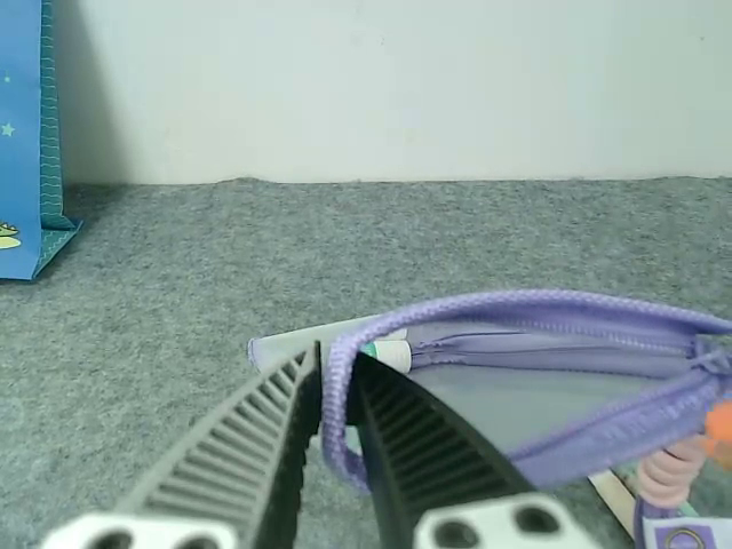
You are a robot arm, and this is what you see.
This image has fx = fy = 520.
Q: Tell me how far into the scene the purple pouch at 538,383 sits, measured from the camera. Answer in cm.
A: approx. 16.1 cm
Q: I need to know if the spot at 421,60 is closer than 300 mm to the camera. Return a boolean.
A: false
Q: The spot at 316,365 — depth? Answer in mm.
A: approx. 126 mm
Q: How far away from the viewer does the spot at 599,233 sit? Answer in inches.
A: approx. 17.3 in
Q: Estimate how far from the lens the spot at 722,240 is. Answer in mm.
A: approx. 431 mm
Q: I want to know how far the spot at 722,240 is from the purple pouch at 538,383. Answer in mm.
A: approx. 369 mm
